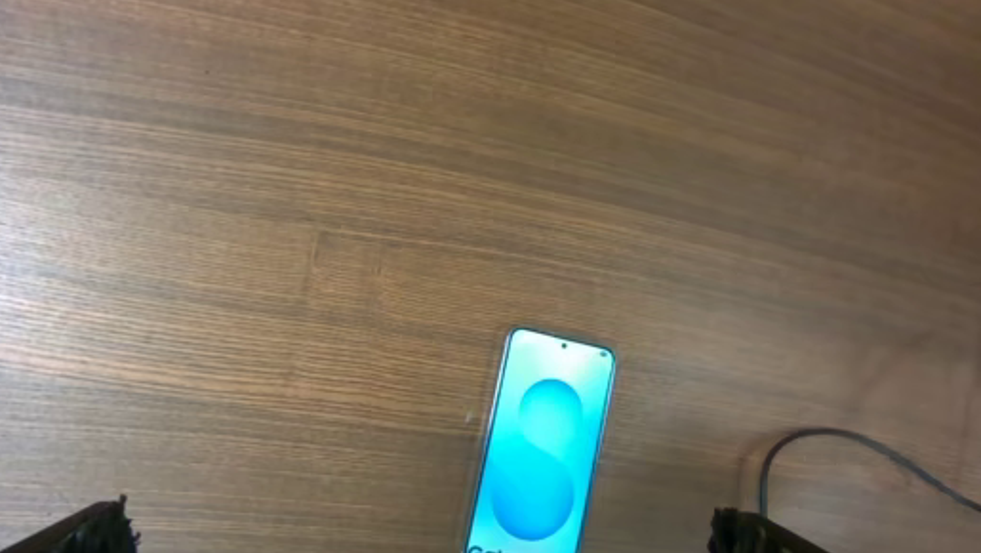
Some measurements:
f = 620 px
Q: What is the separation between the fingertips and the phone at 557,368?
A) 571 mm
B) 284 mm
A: B)
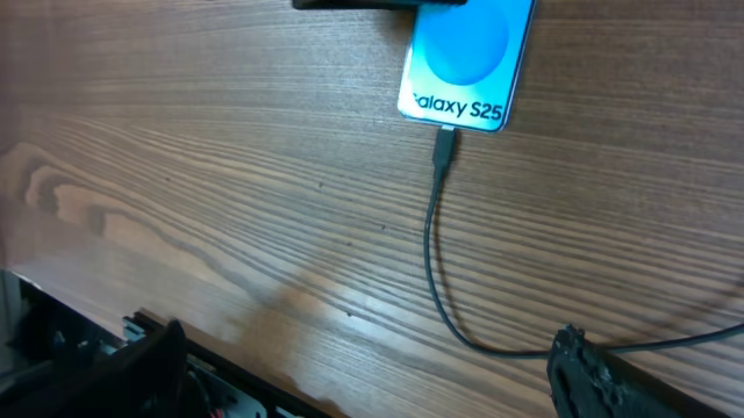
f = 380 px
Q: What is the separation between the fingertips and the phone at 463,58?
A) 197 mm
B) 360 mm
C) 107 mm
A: A)
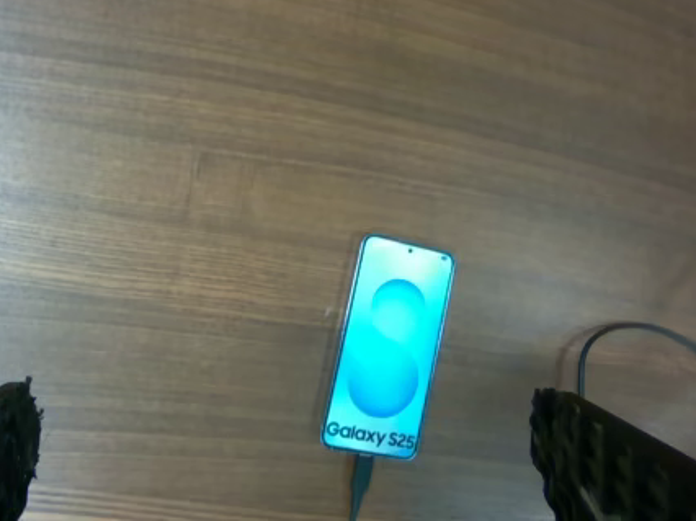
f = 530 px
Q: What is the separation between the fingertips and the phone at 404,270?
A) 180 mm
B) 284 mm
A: B)
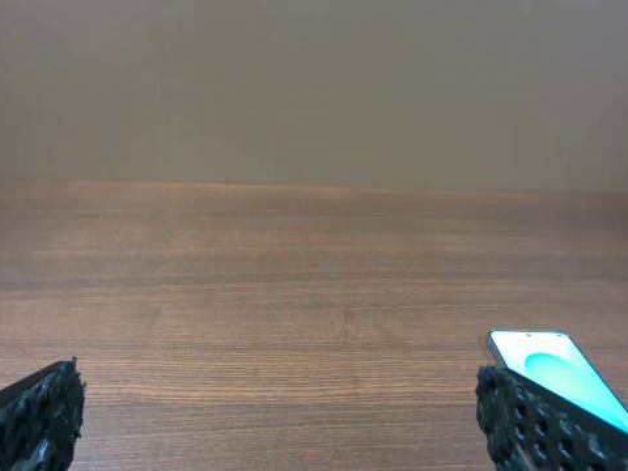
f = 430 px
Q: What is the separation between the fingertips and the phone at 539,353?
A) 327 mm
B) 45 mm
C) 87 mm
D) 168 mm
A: A)
